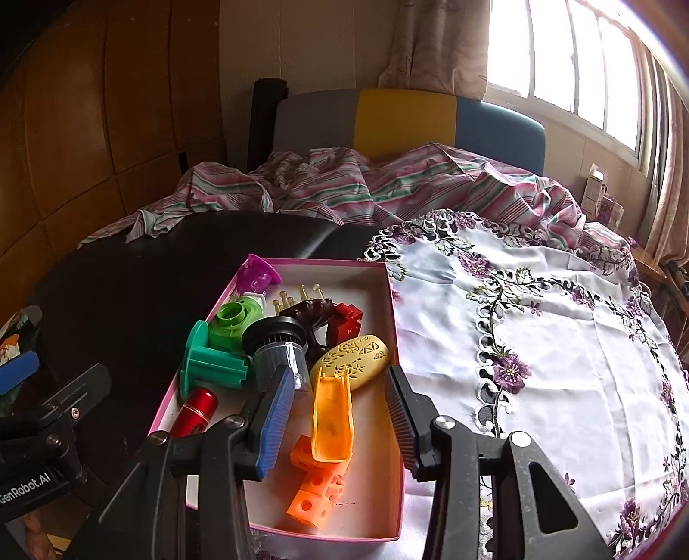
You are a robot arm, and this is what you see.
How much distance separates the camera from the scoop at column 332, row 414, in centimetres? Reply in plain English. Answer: 16.2 centimeters from the camera.
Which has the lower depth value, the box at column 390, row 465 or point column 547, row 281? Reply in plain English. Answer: The box at column 390, row 465, it seems.
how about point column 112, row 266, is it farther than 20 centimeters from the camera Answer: yes
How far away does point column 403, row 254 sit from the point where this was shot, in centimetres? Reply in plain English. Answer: It's 41.0 centimeters away.
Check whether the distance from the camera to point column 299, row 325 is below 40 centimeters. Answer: yes
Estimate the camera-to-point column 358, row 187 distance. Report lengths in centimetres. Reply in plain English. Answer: Somewhere near 66.0 centimeters.
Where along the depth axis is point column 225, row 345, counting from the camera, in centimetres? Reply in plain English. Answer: Roughly 22.9 centimeters.
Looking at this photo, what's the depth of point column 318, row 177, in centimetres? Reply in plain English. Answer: Its depth is about 69.5 centimeters.
